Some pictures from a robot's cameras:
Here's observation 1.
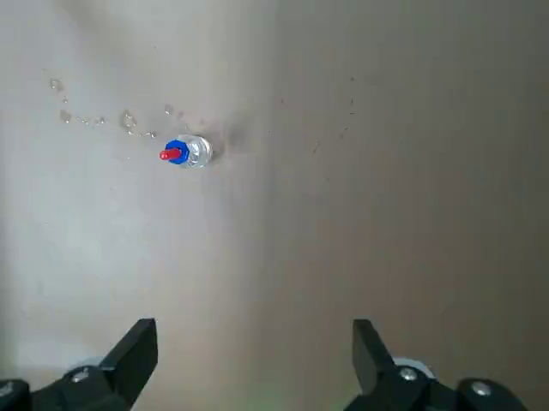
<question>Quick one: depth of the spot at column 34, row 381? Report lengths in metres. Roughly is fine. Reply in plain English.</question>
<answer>From the viewpoint of this photo, the spot at column 34, row 381 is 0.70 m away.</answer>
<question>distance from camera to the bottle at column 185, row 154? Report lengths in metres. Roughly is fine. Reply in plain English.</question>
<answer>Seen from the camera, the bottle at column 185, row 154 lies at a depth of 0.49 m.</answer>
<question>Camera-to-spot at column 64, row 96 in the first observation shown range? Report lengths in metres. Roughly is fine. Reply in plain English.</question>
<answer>From the lens, the spot at column 64, row 96 in the first observation shown is about 0.60 m away.</answer>
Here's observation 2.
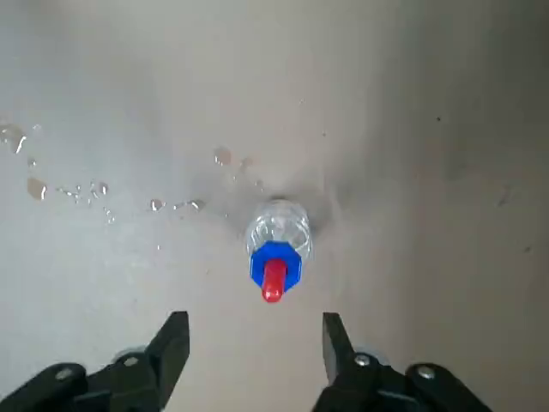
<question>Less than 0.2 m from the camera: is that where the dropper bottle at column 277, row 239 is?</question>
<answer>no</answer>
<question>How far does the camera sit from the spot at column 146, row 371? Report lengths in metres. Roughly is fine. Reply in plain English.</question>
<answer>The distance from the camera to the spot at column 146, row 371 is 0.10 m.</answer>
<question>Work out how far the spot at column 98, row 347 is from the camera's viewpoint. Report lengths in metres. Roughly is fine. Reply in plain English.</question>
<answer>Measured from the camera, the spot at column 98, row 347 is 0.38 m away.</answer>
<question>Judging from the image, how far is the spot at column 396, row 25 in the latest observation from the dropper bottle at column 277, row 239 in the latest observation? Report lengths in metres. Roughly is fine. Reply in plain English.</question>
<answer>A straight line from the spot at column 396, row 25 in the latest observation to the dropper bottle at column 277, row 239 in the latest observation would be 0.21 m long.</answer>
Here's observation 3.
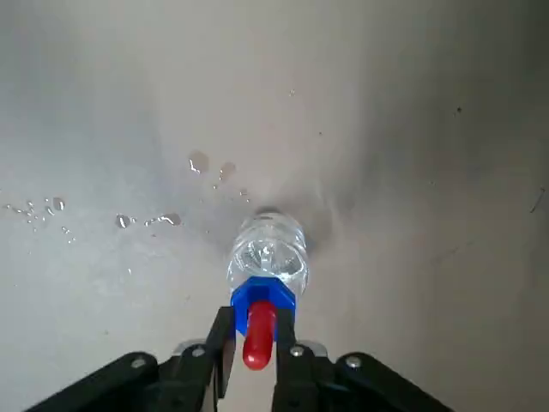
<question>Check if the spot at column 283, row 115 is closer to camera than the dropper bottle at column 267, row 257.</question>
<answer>no</answer>
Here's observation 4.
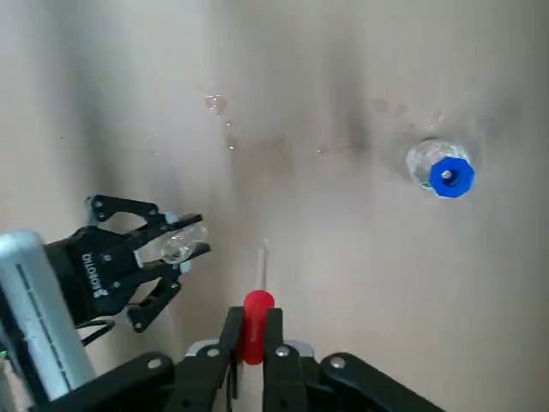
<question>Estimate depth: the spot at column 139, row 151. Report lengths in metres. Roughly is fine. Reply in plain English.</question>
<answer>The picture puts the spot at column 139, row 151 at a depth of 0.50 m.</answer>
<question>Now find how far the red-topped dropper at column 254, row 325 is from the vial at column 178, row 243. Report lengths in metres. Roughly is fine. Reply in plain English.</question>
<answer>The Euclidean distance from the vial at column 178, row 243 to the red-topped dropper at column 254, row 325 measures 0.14 m.</answer>
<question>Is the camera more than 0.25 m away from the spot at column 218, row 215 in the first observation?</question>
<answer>yes</answer>
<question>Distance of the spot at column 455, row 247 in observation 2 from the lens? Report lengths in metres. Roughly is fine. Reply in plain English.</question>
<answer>From where the picture was taken, the spot at column 455, row 247 in observation 2 is about 0.32 m away.</answer>
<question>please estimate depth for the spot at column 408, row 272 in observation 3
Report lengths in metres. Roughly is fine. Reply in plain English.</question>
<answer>The z-distance from the camera to the spot at column 408, row 272 in observation 3 is 0.28 m.</answer>
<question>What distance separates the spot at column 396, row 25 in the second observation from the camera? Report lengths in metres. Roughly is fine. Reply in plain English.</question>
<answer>In camera coordinates, the spot at column 396, row 25 in the second observation has a depth of 0.28 m.</answer>
